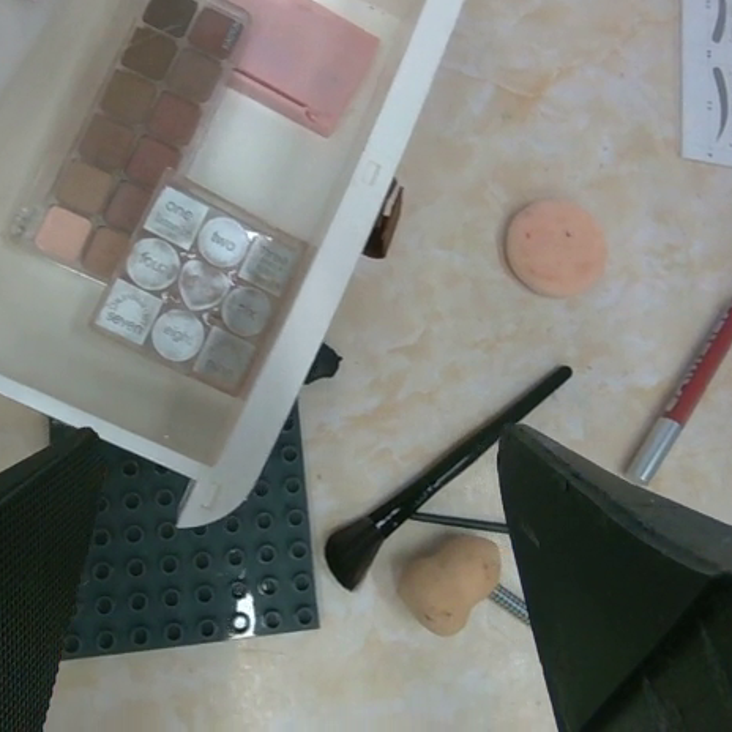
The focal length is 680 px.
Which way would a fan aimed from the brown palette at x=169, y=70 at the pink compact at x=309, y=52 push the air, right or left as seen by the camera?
Right
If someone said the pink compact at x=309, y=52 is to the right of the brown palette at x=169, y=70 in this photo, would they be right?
Yes
